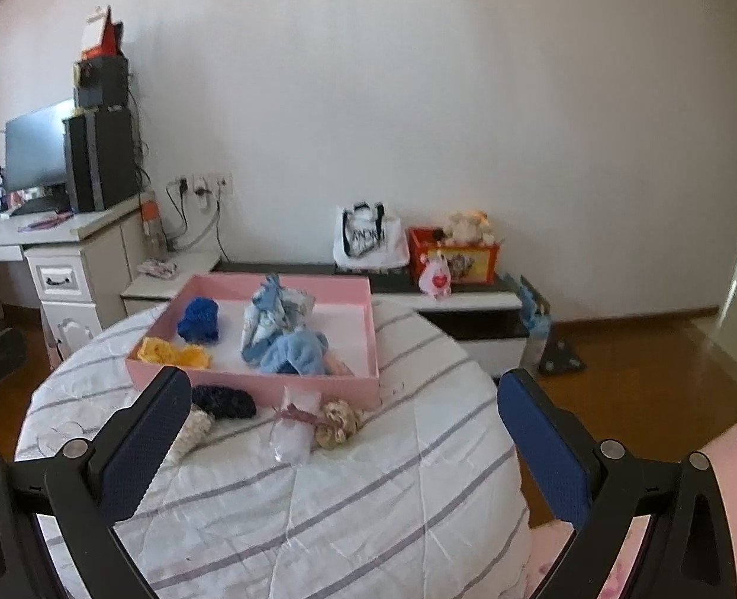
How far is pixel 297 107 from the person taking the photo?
4.306 ft

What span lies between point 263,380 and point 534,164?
62.56 inches

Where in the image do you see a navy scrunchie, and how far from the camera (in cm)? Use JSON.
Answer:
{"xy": [224, 399], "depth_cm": 35.1}

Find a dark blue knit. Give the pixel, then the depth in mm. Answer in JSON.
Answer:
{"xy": [199, 319], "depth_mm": 463}

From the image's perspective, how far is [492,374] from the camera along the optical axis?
1479 millimetres

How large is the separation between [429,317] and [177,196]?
119.7 cm

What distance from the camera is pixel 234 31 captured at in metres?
1.132

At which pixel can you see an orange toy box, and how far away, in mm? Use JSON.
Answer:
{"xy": [456, 254], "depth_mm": 1416}

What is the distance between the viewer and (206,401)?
1.140 ft

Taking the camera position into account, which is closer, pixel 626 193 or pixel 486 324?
pixel 486 324

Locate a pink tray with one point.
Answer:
(367, 335)

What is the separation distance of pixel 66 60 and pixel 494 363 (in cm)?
250.7

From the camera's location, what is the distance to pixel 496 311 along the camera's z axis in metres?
1.372

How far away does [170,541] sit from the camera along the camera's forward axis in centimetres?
22.4

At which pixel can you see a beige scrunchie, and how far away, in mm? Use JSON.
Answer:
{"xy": [341, 421], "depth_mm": 350}

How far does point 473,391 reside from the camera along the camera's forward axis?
0.425 metres

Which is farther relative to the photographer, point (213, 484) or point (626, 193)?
point (626, 193)

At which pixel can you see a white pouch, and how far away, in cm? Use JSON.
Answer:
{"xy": [295, 421], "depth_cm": 34.3}

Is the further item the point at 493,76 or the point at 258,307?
the point at 493,76

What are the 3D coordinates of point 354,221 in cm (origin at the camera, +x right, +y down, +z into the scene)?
(-5.3, -30.7, 142.4)

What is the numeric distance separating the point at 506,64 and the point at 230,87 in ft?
3.924

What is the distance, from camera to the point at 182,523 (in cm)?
24.2

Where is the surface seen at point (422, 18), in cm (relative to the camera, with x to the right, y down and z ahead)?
(24.8, -115.0, 117.2)
